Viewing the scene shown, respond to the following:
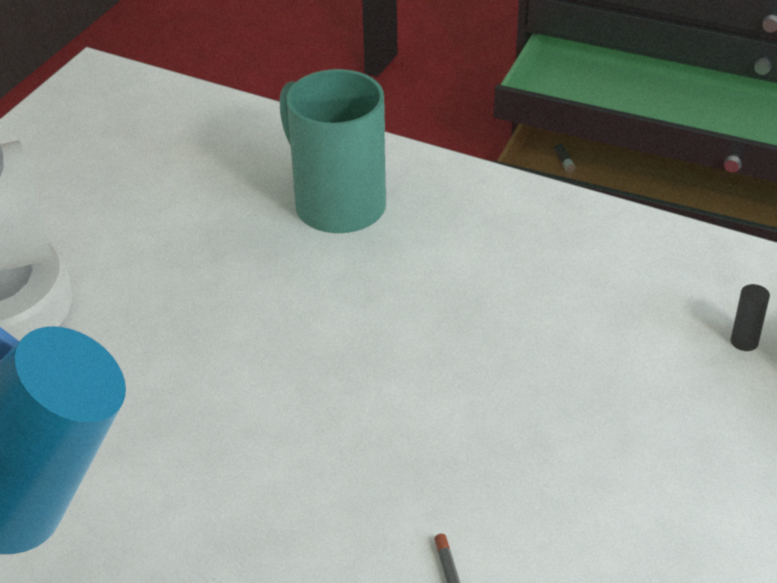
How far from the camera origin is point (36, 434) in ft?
2.01

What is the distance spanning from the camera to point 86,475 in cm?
91.7

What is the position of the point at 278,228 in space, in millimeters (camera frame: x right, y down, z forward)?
(-89, -52, 1104)

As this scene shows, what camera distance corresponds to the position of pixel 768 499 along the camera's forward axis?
2.927ft

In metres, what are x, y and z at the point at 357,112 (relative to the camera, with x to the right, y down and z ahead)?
(-0.025, -0.145, 1.101)

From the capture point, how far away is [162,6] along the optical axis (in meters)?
2.99

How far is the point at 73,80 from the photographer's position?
126.6 cm

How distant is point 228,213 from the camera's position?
1119 millimetres

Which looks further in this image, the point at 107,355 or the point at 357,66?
the point at 357,66

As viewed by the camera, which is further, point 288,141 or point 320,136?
point 288,141

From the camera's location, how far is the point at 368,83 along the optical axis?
3.520ft

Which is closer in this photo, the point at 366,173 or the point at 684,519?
the point at 684,519

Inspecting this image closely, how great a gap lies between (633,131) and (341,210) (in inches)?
50.19

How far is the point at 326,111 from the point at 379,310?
7.15 inches

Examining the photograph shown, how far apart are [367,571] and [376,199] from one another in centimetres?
34.6

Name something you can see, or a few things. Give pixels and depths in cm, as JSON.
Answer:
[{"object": "mug", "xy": [336, 151], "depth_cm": 104.2}, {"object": "cylinder", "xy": [750, 317], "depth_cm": 97.0}]

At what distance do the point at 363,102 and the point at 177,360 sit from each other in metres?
0.26

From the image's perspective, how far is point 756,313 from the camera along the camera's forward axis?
96.7 cm
